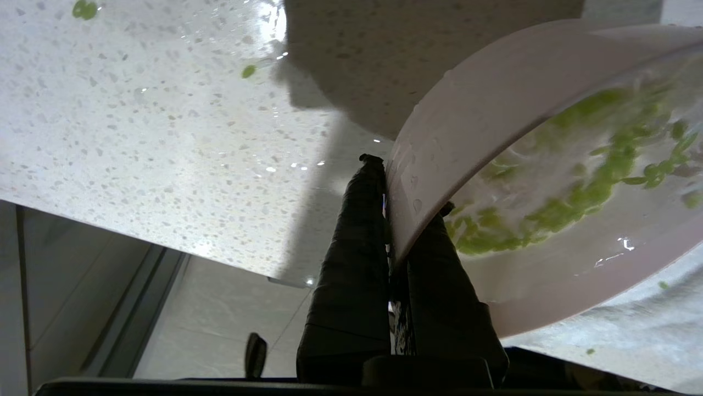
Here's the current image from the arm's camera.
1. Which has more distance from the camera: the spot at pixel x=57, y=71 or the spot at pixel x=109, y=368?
Between the spot at pixel x=109, y=368 and the spot at pixel x=57, y=71, the greater distance from the camera belongs to the spot at pixel x=109, y=368.
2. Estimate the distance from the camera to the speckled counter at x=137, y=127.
The distance between the lens and the speckled counter at x=137, y=127 is 0.185 meters.
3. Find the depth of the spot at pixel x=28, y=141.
The range from the camera to the spot at pixel x=28, y=141 is 0.187 meters.
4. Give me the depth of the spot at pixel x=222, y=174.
The spot at pixel x=222, y=174 sits 0.205 meters from the camera.
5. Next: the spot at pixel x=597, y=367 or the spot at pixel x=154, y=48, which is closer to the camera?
The spot at pixel x=597, y=367 and the spot at pixel x=154, y=48 differ in depth, and the closer of them is the spot at pixel x=154, y=48.
